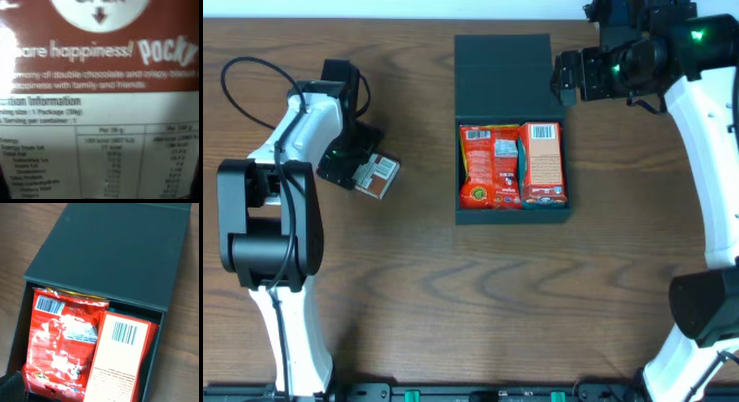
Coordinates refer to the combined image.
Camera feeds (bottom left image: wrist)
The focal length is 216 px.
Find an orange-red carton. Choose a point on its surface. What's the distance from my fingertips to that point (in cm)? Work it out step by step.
Where the fingertips would meet: pixel (124, 387), depth ≈ 9.5 cm
Orange-red carton: pixel (117, 369), depth ≈ 25.5 cm
Ahead = object depth - fingertip depth = 25.5 - 9.5 = 16.0 cm
Right of the fingertips ≈ -0.9 cm
Down from the fingertips ≈ 3.7 cm
Straight-line distance = √(ahead² + right² + down²) = √(16.0² + (-0.9)² + 3.7²) = 16.4 cm
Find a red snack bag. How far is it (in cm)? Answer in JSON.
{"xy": [64, 346], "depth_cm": 30.1}
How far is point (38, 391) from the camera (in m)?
0.327
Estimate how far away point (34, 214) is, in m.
0.388
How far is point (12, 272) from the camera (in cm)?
39.1
